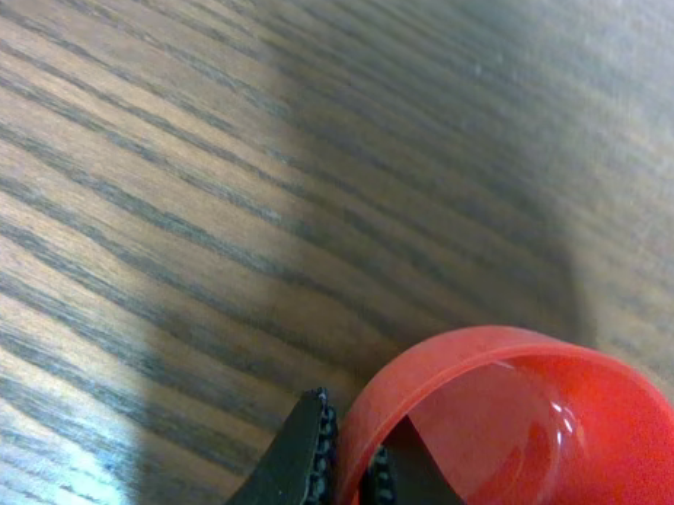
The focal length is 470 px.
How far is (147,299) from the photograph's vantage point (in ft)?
0.36

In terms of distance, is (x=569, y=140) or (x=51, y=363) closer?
(x=51, y=363)

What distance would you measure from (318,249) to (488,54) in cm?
7.5

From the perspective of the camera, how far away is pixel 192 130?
0.385 ft

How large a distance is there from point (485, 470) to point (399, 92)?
0.323 ft

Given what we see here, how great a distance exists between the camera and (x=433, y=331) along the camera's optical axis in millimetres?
117

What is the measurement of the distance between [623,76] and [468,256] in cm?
7.6

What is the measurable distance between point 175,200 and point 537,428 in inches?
4.05

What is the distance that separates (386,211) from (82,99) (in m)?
0.08

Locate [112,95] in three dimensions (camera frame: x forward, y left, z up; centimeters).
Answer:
(11.6, 5.4, 3.8)

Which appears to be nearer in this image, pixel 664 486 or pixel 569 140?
pixel 664 486

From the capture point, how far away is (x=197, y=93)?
0.12 metres

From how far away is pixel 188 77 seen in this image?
119mm

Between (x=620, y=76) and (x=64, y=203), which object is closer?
(x=64, y=203)

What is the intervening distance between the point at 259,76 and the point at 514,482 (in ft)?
0.39

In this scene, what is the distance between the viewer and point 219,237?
11.4 cm

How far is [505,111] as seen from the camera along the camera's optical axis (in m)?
0.13

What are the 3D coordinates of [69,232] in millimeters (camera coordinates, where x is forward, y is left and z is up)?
(109, 61, 5)

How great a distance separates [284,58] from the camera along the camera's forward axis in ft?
0.41

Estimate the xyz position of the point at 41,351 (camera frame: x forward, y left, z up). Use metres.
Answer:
(0.104, 0.064, -0.022)

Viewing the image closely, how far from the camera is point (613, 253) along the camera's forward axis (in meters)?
0.13
